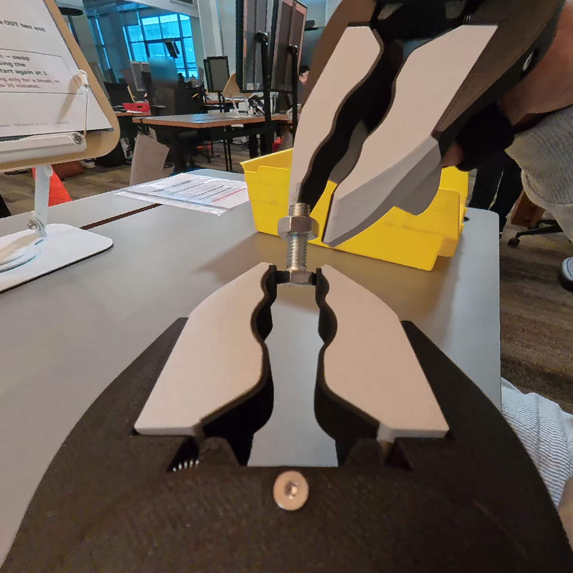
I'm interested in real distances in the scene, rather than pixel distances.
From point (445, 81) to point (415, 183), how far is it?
0.113 feet

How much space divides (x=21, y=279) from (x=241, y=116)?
2672mm

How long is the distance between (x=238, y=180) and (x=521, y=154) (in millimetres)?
652

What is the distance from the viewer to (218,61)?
3173 millimetres

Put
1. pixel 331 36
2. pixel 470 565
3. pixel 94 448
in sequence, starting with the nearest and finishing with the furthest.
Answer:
pixel 470 565, pixel 94 448, pixel 331 36

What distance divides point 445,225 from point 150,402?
13.18 inches

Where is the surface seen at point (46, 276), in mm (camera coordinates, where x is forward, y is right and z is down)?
(366, -286, -12)

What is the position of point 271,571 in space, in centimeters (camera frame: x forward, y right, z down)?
(4.1, -0.2, 4.0)

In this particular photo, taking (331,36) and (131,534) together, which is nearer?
(131,534)

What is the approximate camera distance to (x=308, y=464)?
176 millimetres

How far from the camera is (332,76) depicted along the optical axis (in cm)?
13.4

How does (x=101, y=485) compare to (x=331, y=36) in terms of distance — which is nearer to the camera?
(x=101, y=485)

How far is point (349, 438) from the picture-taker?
0.070m

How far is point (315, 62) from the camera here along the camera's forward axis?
0.142 metres

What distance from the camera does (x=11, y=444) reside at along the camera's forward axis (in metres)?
0.191

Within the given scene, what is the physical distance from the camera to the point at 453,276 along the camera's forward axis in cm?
35.4

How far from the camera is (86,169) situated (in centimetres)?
425.6

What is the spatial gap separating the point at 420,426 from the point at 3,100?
44.6 centimetres

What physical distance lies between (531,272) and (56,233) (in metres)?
2.263

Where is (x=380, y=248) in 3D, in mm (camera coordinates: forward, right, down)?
(375, 123, -49)

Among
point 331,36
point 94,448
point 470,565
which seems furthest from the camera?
point 331,36

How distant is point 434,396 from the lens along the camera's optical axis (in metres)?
0.068
